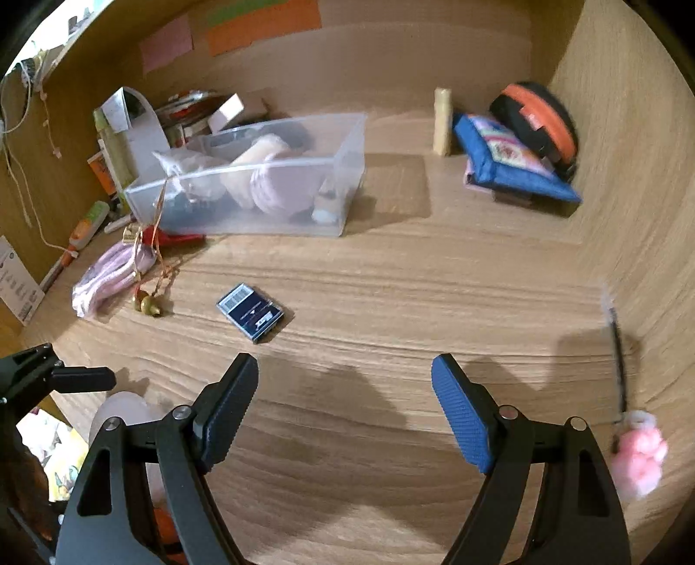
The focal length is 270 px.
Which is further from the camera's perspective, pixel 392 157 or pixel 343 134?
pixel 392 157

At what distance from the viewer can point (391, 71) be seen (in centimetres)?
29.0

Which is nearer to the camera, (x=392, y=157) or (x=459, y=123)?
(x=459, y=123)

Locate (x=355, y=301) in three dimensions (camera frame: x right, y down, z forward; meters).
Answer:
(0.008, 0.007, 0.178)

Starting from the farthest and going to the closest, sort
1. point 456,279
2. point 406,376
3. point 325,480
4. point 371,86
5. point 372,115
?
point 372,115, point 371,86, point 456,279, point 406,376, point 325,480

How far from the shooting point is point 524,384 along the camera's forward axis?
12.2cm

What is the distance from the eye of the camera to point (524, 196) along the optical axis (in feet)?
0.76

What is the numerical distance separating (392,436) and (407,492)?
3.0 cm

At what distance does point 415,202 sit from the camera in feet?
0.83

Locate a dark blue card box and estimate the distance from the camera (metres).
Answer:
[251, 312], 0.172 metres

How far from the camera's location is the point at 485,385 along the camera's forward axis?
12.7cm

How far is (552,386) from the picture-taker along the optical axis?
0.380 ft

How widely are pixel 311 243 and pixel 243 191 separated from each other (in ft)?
0.24

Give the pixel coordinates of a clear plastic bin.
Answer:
[265,182]

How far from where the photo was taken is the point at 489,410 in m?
0.07

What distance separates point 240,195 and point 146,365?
0.16 metres

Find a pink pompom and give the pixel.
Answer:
(638, 458)

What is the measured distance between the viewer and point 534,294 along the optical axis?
0.533ft

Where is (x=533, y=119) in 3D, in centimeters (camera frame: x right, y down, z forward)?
(19.2, -17.3, 17.7)

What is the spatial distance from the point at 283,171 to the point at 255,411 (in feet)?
0.53

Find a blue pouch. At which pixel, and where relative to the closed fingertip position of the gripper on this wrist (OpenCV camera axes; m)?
(513, 163), offset (0.162, -0.159, 0.069)
